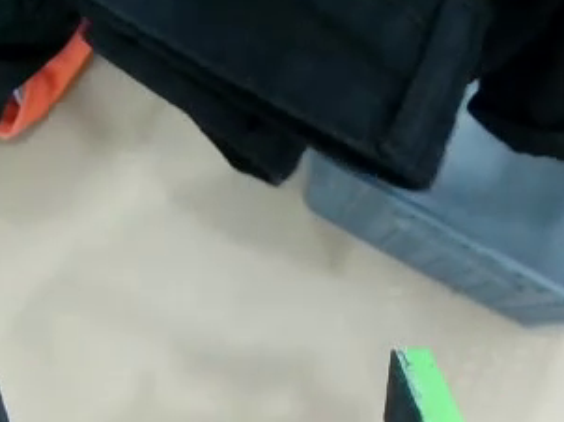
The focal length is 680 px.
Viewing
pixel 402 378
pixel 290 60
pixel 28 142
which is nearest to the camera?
pixel 402 378

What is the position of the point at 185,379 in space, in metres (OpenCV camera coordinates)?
(-0.061, 0.109, 0.427)

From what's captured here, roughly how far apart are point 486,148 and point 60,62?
12.05 inches

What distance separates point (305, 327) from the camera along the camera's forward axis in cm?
44.2

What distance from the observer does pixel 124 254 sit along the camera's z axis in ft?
1.455

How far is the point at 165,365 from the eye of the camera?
1.407ft

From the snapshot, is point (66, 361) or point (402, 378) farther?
point (66, 361)

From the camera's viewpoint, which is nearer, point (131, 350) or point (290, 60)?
point (290, 60)

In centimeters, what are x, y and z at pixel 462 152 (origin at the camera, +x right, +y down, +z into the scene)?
(13.0, -4.2, 47.7)

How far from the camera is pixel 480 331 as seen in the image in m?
0.451

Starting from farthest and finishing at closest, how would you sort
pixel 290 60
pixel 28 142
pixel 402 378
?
pixel 28 142
pixel 290 60
pixel 402 378

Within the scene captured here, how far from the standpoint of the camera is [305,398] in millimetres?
431

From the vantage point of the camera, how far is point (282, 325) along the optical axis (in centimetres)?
44.1

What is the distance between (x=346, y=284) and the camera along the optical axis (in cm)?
45.1

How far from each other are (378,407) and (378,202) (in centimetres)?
15.1

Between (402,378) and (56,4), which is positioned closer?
(402,378)

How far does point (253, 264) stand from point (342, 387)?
0.330 feet

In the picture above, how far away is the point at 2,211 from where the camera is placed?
1.451ft

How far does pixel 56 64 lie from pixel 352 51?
30.7 cm

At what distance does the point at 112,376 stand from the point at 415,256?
20.8cm

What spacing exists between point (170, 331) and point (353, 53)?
0.291 m

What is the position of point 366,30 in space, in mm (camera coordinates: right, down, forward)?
(24, -50, 186)

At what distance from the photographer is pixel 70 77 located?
1.468ft
